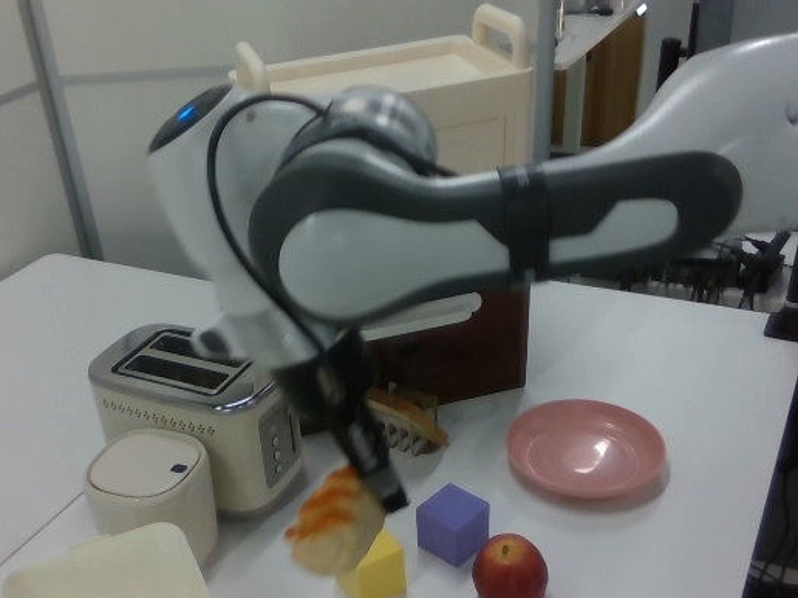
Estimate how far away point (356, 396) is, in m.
0.681
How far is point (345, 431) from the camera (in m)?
0.691
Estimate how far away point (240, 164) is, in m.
0.581
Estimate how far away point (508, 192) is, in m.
0.488
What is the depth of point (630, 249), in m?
0.505
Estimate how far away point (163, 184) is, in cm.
59.3
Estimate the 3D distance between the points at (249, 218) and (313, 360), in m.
0.138
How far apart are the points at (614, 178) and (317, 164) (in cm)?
15.5
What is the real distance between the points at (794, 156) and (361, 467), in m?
0.340
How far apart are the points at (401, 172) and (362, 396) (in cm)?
21.4
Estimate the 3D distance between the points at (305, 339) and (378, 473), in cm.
11.9
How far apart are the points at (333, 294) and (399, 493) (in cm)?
29.6
